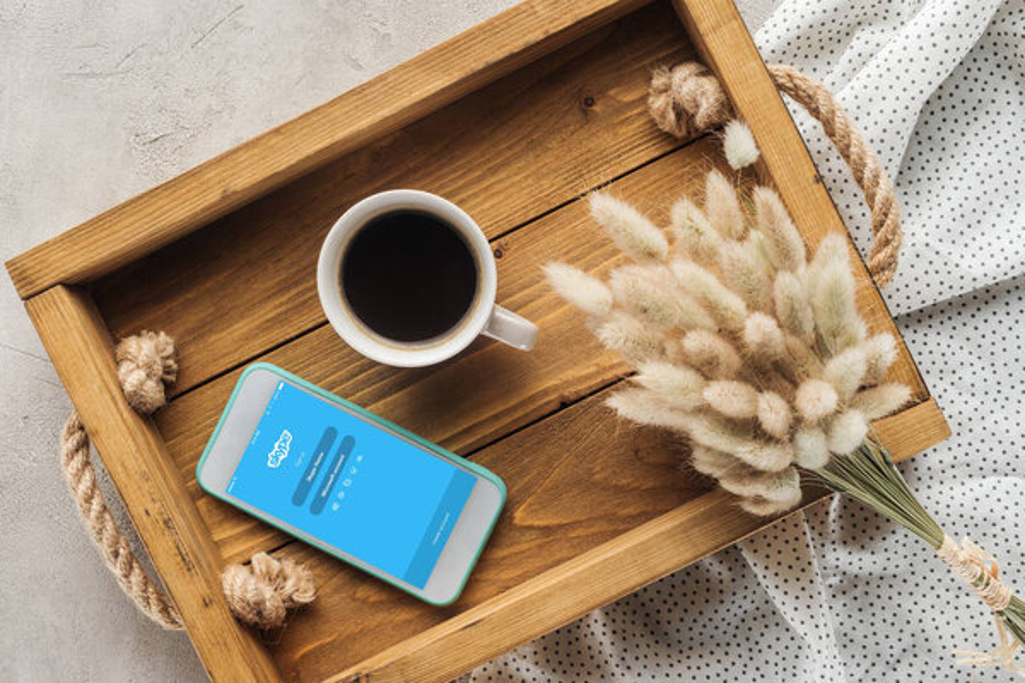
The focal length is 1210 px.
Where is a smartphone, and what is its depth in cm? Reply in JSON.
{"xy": [351, 482], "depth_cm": 58.5}
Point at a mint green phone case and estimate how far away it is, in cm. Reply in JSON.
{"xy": [381, 424], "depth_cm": 58.3}
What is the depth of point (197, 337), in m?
0.590
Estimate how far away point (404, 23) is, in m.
0.688
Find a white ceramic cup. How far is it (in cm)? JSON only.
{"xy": [450, 338], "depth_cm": 56.0}
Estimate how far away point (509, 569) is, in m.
0.582
